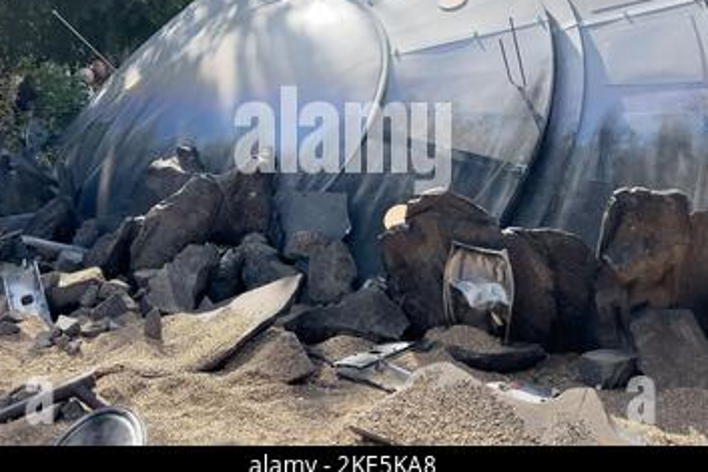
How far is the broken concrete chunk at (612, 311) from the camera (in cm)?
378.1
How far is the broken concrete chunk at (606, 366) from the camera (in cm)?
355.1
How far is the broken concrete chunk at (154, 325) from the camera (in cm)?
402.3
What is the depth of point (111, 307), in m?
4.402
